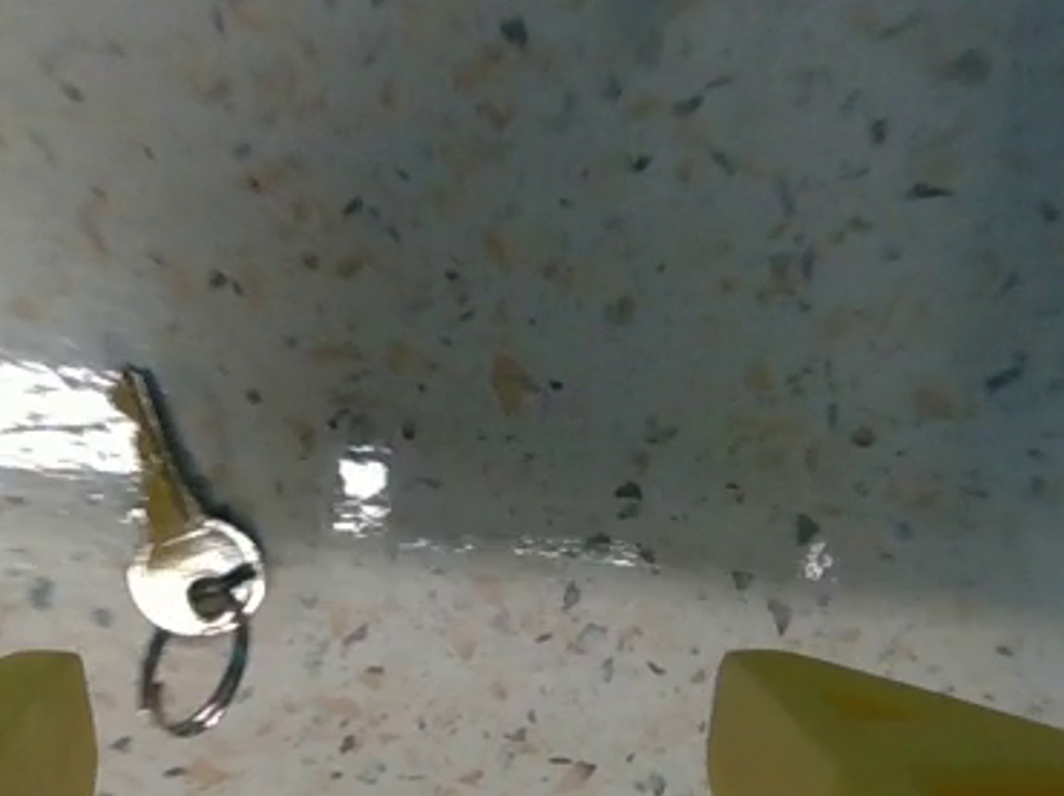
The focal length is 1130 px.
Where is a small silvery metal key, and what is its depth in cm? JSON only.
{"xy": [196, 567], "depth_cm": 12.1}
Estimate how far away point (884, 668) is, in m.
0.118
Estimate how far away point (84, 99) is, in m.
0.109
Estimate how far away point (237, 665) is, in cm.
12.5
